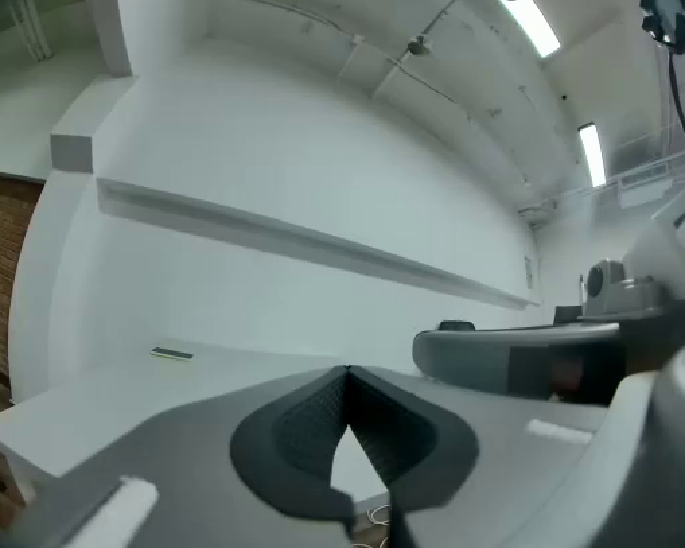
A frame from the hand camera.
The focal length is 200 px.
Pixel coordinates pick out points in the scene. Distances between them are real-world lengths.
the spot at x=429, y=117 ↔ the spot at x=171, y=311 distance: 2.81 metres
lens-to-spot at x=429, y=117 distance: 1.76 metres
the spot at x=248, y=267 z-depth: 1.14 metres
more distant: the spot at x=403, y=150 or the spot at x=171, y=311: the spot at x=403, y=150
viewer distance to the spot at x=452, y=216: 1.87 metres
